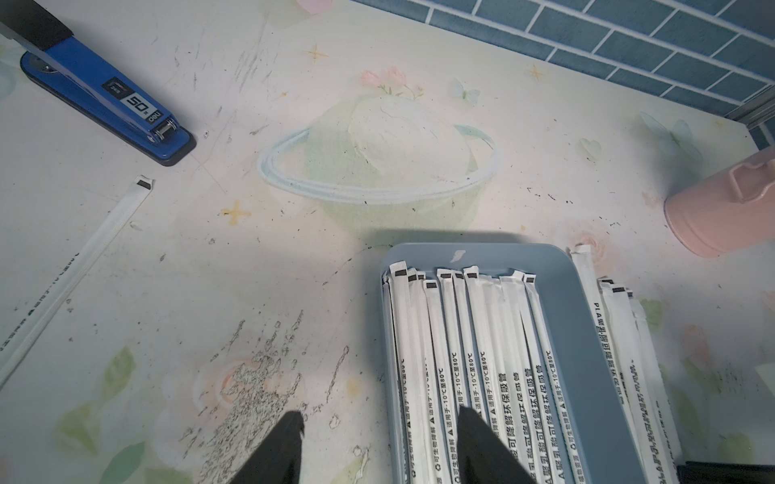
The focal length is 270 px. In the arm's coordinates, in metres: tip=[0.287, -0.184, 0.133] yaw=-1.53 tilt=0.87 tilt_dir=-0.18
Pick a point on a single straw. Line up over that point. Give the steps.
Single straw: pixel (84, 259)
Spot straight below the gripper: (337, 392)
Offset right in the picture ≈ -0.193 m
Offset up in the picture ≈ 0.088 m
Picture right, in the arm's axes = (cos(yaw), sin(yaw)) = (cos(-1.53), sin(-1.53)) = (0.041, -0.999)
Picture up, in the arm's axes = (-sin(yaw), cos(yaw)) = (0.999, 0.041)
Move = offset right · picture right + offset up · picture up = -0.193 · (0.041, -0.999) + 0.088 · (0.999, 0.041) = (0.080, 0.196) m
Target = tip + move = (0.287, -0.184) + (0.080, 0.196) = (0.367, 0.012) m
Distance to move = √(0.080² + 0.196²) = 0.212 m
Already lined up (within 0.02 m)? 0.212 ≥ 0.02, so no
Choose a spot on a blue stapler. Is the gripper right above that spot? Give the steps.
Blue stapler: pixel (104, 100)
Spot straight below the gripper: (337, 392)
Offset right in the picture ≈ -0.189 m
Offset up in the picture ≈ 0.194 m
Picture right, in the arm's axes = (cos(yaw), sin(yaw)) = (cos(-1.53), sin(-1.53)) = (0.041, -0.999)
Picture up, in the arm's axes = (-sin(yaw), cos(yaw)) = (0.999, 0.041)
Move = offset right · picture right + offset up · picture up = -0.189 · (0.041, -0.999) + 0.194 · (0.999, 0.041) = (0.186, 0.197) m
Target = tip + move = (0.287, -0.184) + (0.186, 0.197) = (0.473, 0.013) m
Distance to move = √(0.186² + 0.197²) = 0.271 m
Lined up (within 0.02 m)? 0.271 ≥ 0.02, so no
